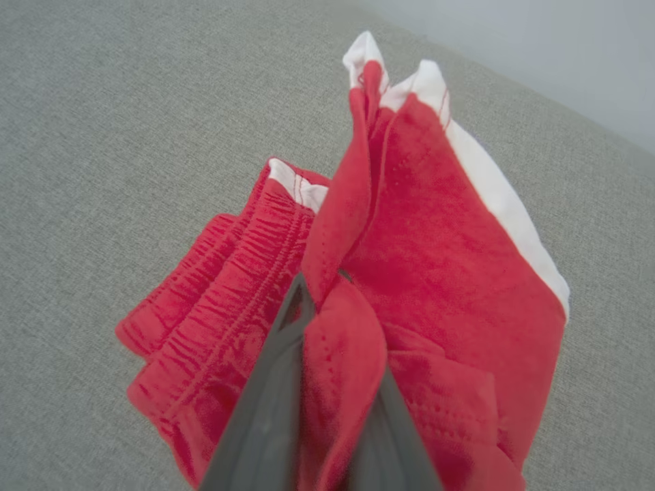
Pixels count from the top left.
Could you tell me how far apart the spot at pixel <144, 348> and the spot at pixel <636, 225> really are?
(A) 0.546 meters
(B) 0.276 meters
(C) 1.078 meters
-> (B) 0.276 meters
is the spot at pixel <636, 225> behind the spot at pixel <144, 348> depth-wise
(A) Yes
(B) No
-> (A) Yes
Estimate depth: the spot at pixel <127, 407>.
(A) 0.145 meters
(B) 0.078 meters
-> (A) 0.145 meters
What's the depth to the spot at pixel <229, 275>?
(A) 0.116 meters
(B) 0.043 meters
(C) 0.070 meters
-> (A) 0.116 meters
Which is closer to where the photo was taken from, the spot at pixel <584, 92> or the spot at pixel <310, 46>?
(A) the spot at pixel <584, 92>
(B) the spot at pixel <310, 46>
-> (B) the spot at pixel <310, 46>
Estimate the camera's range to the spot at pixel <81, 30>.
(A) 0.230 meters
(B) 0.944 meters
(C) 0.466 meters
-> (A) 0.230 meters
